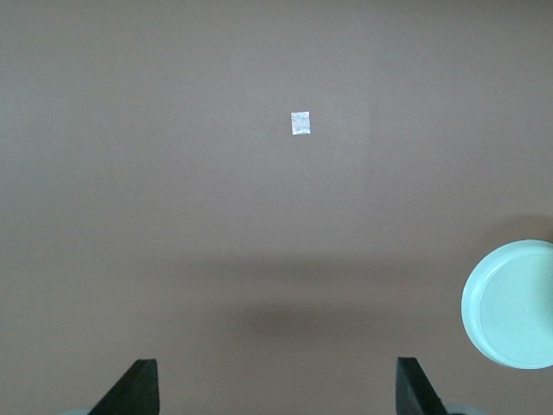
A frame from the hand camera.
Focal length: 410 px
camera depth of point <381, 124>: 533mm
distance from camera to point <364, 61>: 529mm
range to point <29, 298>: 592mm
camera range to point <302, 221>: 550mm
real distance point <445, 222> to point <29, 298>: 592mm
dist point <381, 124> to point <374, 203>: 105mm
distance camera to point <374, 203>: 540mm
